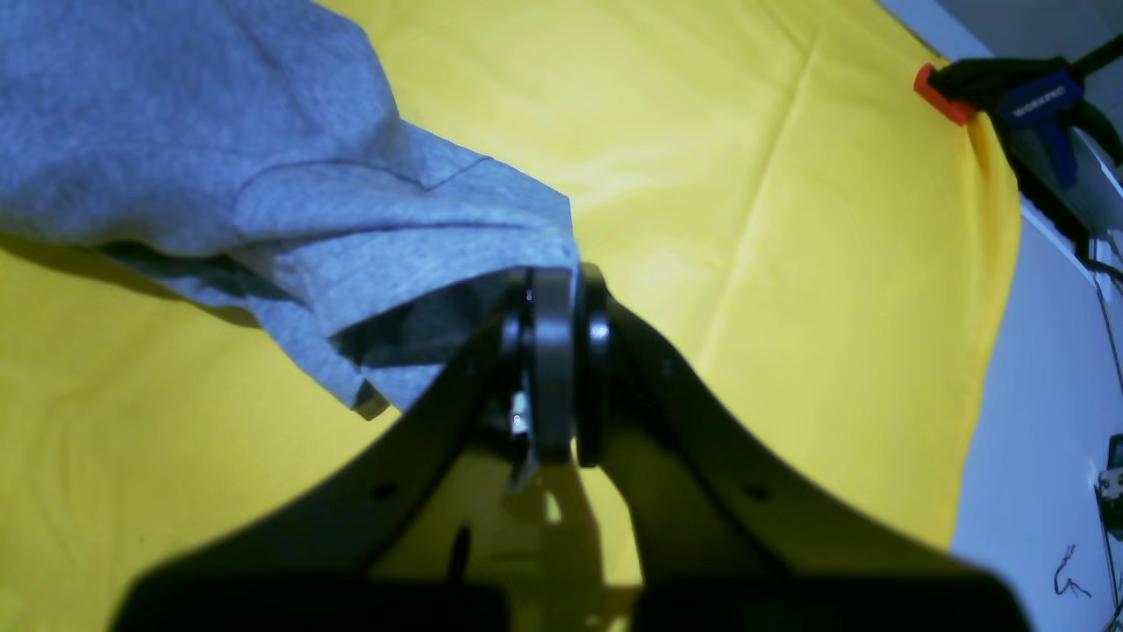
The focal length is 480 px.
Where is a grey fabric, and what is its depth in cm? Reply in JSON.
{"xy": [212, 154], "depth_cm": 14.7}
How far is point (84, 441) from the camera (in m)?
0.186
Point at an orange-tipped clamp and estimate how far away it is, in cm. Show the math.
Location: (957, 111)
Endpoints: (918, 72), (966, 122)
Size in the image = √((966 − 918)² + (122 − 72)²) = 69 px
Actual size ≈ 5.6 cm
Distance = focal length × actual size / size in the image = 480 × 5.6 / 69 = 39.0 cm
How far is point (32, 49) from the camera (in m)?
0.133
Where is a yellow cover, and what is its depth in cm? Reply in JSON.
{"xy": [797, 220], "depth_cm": 31.8}
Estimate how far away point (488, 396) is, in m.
0.079
